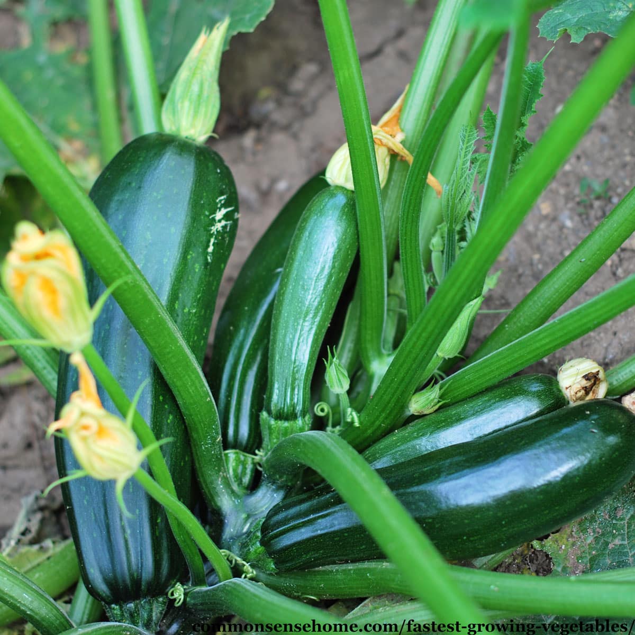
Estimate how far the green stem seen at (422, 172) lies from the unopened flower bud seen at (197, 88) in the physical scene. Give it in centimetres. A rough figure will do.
16
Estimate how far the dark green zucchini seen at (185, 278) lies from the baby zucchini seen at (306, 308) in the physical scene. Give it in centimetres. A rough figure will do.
6
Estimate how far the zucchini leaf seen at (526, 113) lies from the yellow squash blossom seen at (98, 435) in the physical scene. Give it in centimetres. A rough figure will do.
27
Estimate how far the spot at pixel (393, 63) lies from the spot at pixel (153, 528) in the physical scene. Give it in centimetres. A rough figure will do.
39
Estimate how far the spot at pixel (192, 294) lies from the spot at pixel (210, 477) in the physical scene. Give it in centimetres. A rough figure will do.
9
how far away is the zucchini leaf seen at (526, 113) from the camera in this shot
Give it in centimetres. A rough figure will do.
52
